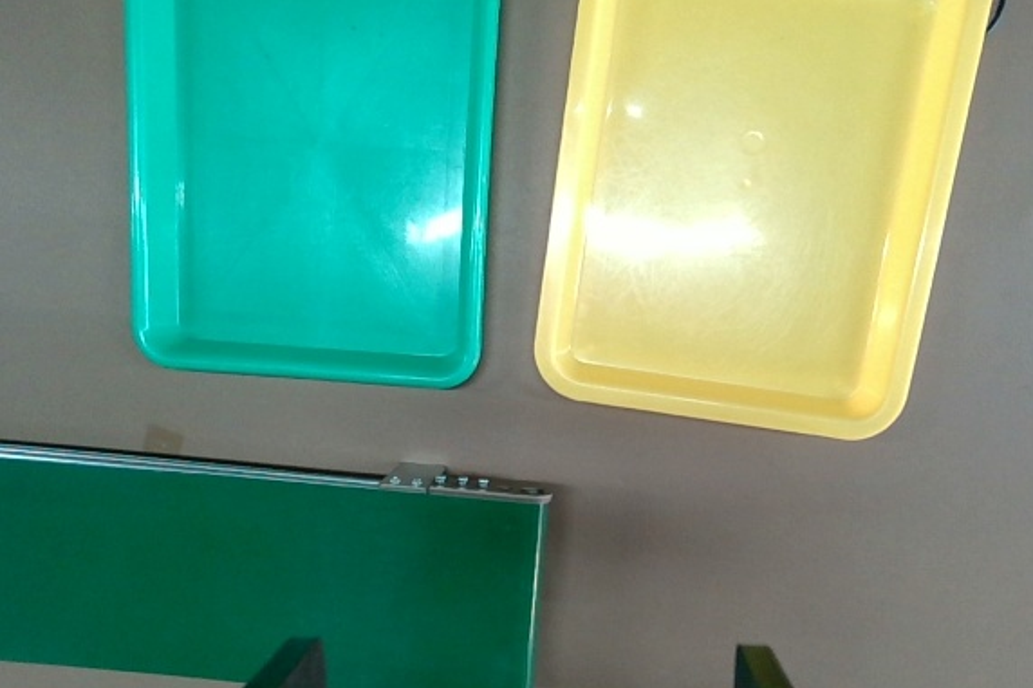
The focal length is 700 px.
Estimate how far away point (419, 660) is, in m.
0.485
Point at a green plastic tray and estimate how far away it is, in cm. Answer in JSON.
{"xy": [311, 103], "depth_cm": 49.7}
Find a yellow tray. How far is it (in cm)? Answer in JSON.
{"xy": [764, 129], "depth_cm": 49.0}
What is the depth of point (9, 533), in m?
0.478
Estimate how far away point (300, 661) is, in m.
0.137
